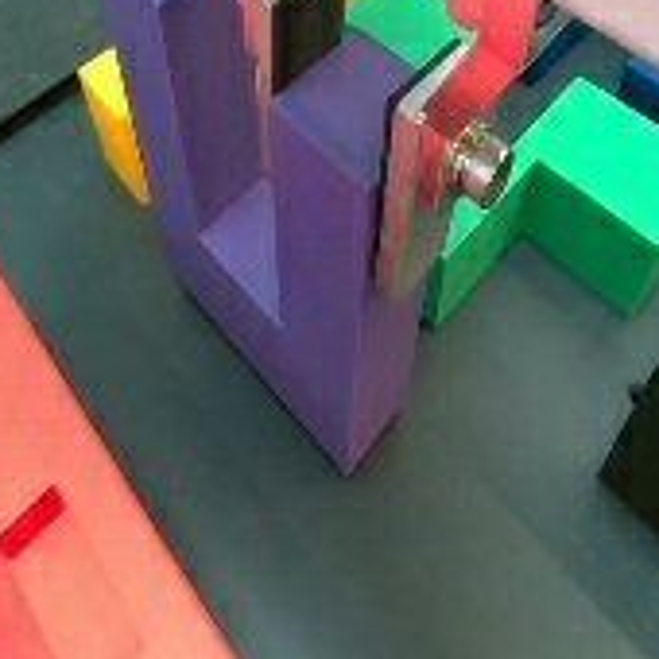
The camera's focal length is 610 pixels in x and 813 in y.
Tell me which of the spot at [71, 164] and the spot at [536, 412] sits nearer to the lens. Of the spot at [71, 164] and the spot at [536, 412], the lower depth value goes to the spot at [536, 412].
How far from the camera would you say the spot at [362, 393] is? From where the picture was taken, the spot at [362, 393] is about 184 mm away.
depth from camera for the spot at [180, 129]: In this image, the depth of the spot at [180, 129] is roughly 186 mm.
